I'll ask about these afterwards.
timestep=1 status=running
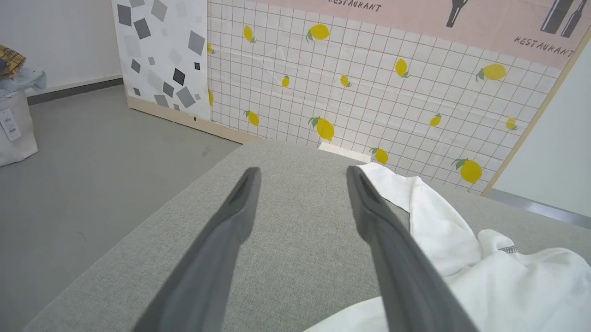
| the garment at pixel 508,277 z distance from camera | 9.2 inches |
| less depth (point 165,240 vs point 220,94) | point 165,240 |
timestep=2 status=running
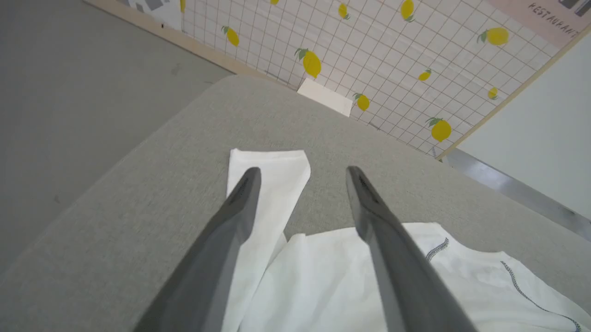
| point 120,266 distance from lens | 7.8 inches |
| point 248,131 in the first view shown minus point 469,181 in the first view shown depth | 9.0 inches |
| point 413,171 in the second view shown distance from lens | 16.0 inches |
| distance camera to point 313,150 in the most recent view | 14.3 inches |
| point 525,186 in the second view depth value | 45.5 inches |
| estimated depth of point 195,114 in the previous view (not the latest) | 45.5 inches |
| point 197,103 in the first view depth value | 44.2 inches |
